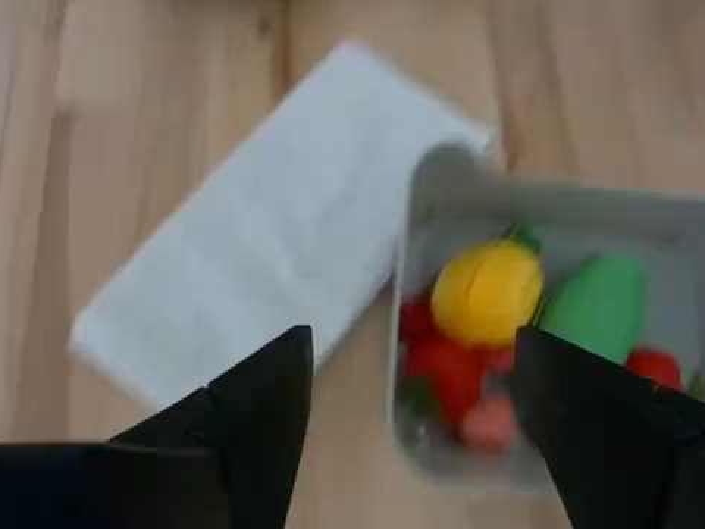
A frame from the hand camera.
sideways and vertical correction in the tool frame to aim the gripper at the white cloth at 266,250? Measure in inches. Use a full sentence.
Aligning the claw with the white cloth at 266,250 in the end effector's frame takes 2.7 inches left and 1.0 inches down.
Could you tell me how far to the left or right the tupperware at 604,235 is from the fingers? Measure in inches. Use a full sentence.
The horizontal offset in the image from the tool tip to the tupperware at 604,235 is 5.0 inches right.
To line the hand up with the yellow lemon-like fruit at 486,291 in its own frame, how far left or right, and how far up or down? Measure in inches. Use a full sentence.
To center the yellow lemon-like fruit at 486,291 on the tool axis, the gripper moves 1.7 inches right and 1.2 inches down.
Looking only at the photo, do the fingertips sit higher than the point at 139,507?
Yes.
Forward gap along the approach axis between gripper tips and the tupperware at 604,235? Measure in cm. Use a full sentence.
The tupperware at 604,235 lies ahead of the gripper tips, along the gripper axis, by 17.3 centimeters.
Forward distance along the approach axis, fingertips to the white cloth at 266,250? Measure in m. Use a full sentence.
Along where the gripper points, the separation between its tips and the white cloth at 266,250 is 0.155 meters.
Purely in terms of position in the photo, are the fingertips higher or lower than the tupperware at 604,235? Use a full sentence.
In the photo, the fingertips appear lower than the tupperware at 604,235.
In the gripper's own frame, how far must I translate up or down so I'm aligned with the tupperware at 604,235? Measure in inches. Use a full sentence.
The gripper's vertical error to the tupperware at 604,235, expressed in its own frame, is 0.9 inches down.
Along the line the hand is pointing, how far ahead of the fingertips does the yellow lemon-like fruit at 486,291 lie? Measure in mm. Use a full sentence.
Moving straight along its axis, the tool tip reaches the level of the yellow lemon-like fruit at 486,291 after 108 millimeters.
